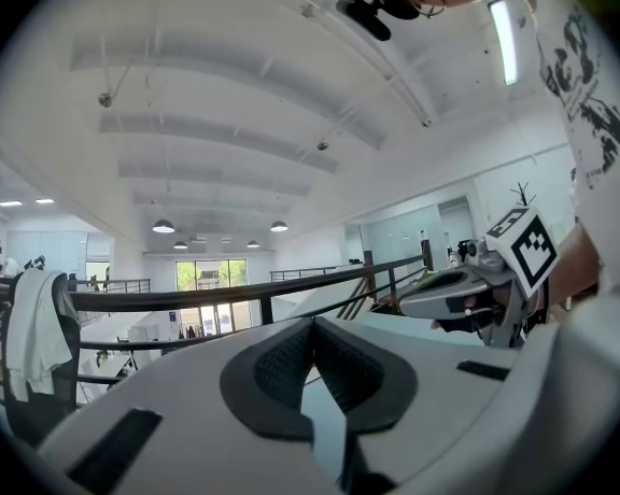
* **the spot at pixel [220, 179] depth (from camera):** 4.1 m
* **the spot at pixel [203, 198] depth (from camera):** 4.6 m
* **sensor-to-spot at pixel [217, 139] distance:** 2.7 m
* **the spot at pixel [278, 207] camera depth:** 6.1 m
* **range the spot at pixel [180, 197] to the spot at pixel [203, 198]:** 0.8 m
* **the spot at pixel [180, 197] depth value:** 4.2 m
